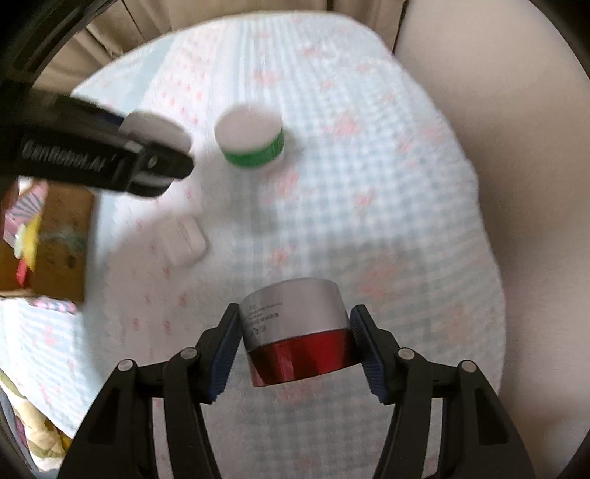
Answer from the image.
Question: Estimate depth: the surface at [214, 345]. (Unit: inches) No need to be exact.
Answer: 3 in.

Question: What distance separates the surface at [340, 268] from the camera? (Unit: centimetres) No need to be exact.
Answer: 20 cm.

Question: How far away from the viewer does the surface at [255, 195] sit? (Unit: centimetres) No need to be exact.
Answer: 22 cm.

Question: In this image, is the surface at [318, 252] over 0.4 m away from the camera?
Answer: No.

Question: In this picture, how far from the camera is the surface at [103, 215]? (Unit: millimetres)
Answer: 222 mm.

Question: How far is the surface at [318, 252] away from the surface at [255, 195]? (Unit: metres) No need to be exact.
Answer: 0.09 m.

